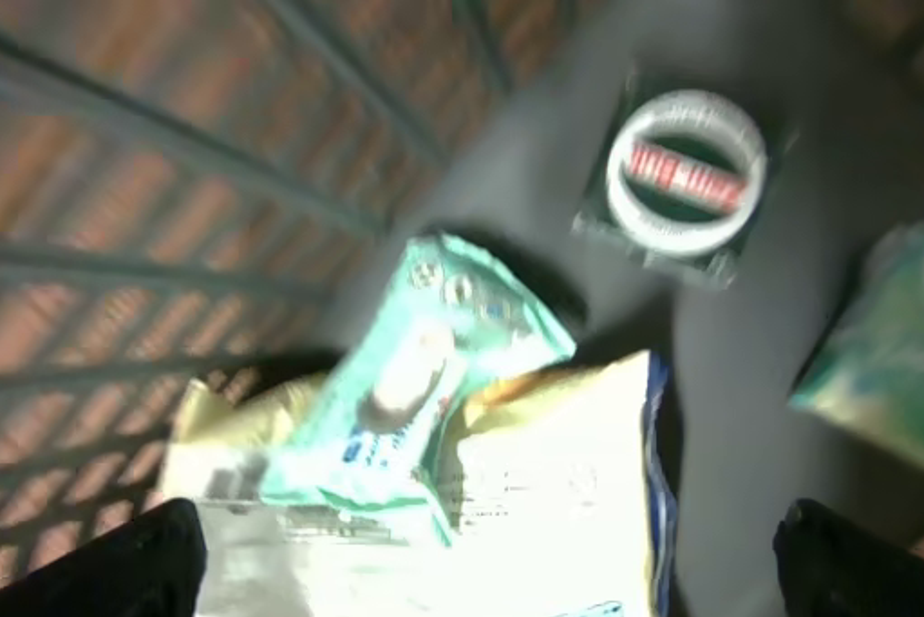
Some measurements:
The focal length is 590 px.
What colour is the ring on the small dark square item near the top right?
White or silver
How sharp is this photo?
Blurry and soft
What's the z-distance of the pale printed packet at pixel column 536, row 489 from the camera?
Roughly 21.8 centimeters from the viewpoint.
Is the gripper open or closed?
The gripper is open.
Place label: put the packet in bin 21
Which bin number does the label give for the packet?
Bin 21
